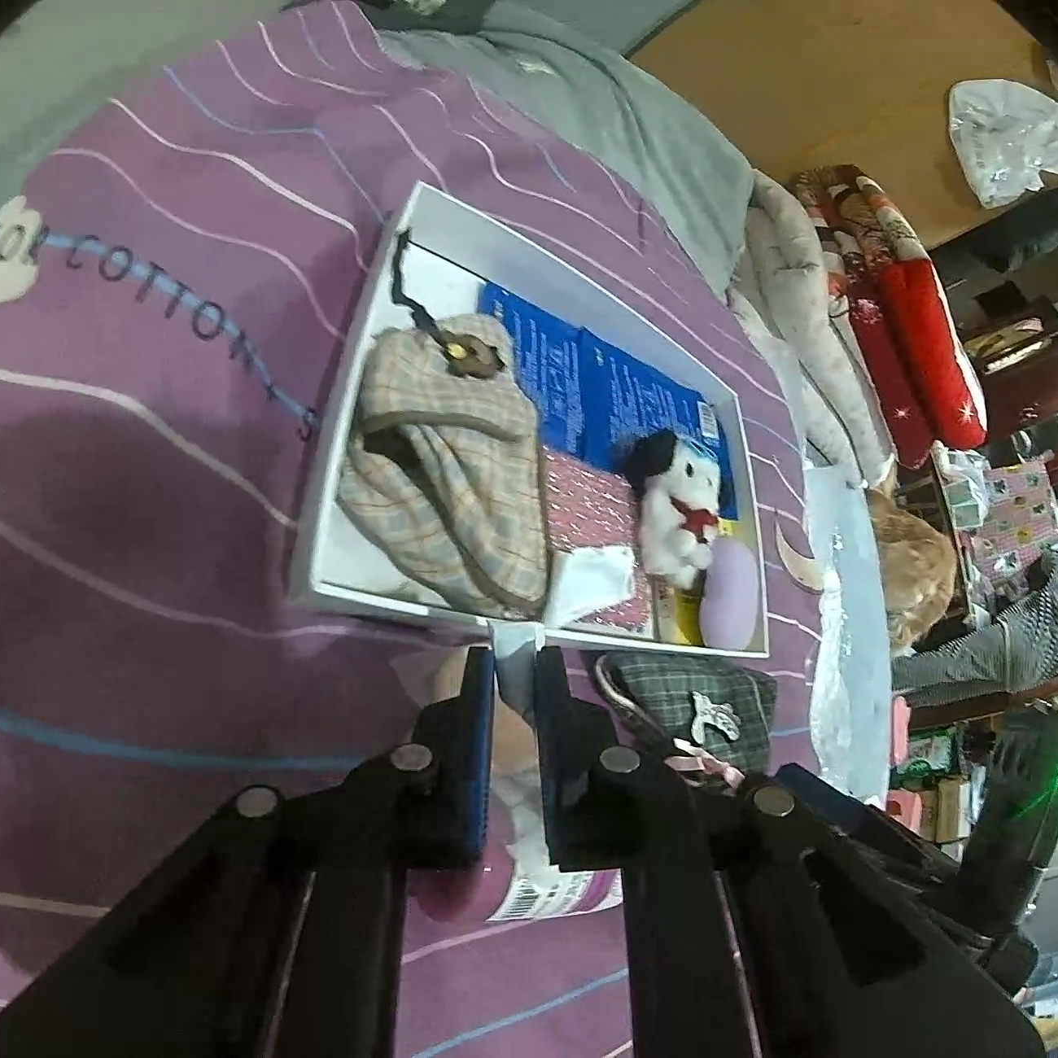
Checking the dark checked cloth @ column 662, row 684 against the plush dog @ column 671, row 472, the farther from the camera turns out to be the plush dog.
